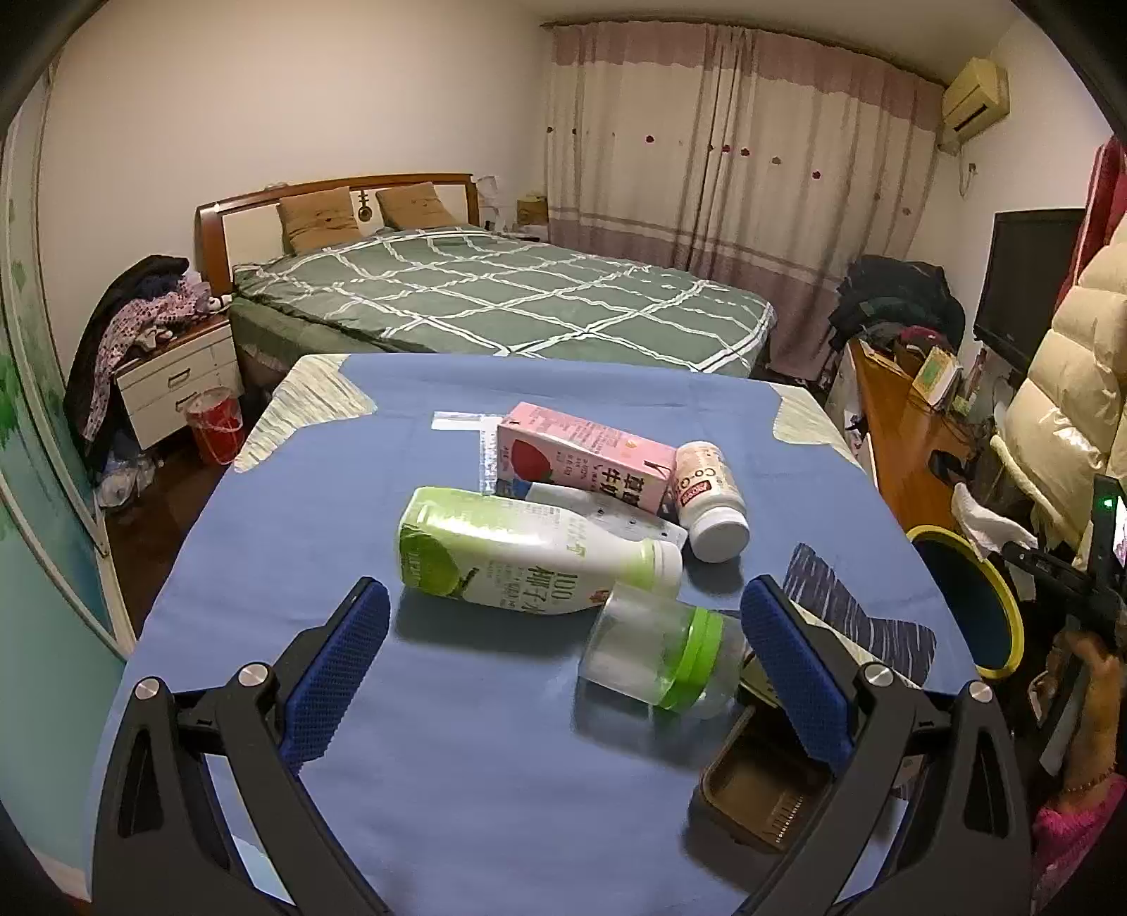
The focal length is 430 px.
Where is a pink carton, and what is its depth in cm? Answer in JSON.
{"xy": [542, 447], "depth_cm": 30.1}
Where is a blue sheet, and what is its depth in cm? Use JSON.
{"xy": [483, 783], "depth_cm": 15.9}
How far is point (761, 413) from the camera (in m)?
0.448
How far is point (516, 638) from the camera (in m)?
0.227
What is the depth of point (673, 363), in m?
1.034
